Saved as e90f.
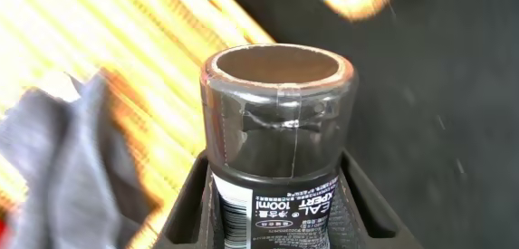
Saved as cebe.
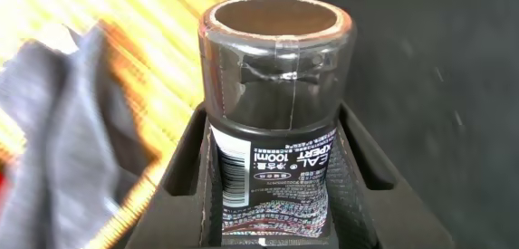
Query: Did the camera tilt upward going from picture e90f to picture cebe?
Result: No
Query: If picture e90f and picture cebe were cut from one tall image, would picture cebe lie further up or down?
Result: Down
